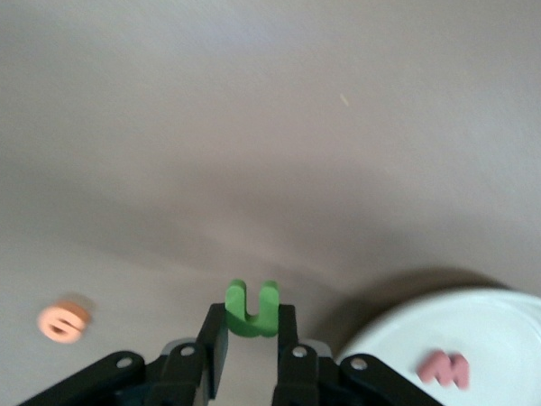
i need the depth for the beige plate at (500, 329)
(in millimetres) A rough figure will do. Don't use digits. Two hundred thirty-five millimetres.
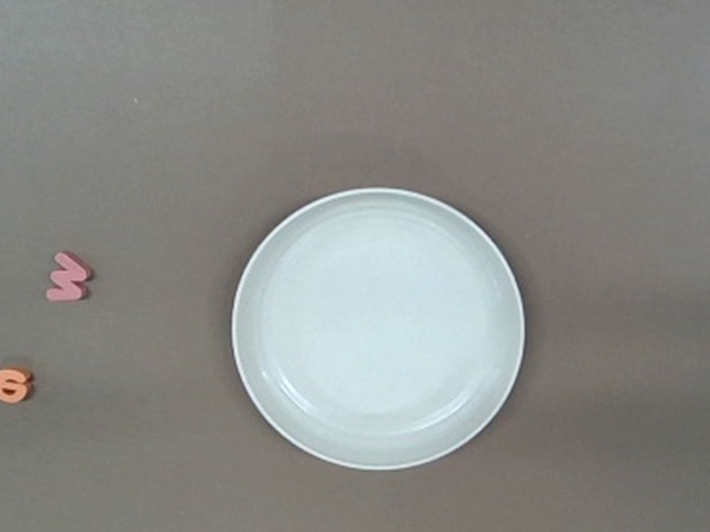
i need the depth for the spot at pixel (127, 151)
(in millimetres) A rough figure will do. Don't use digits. Five hundred twenty-three millimetres.
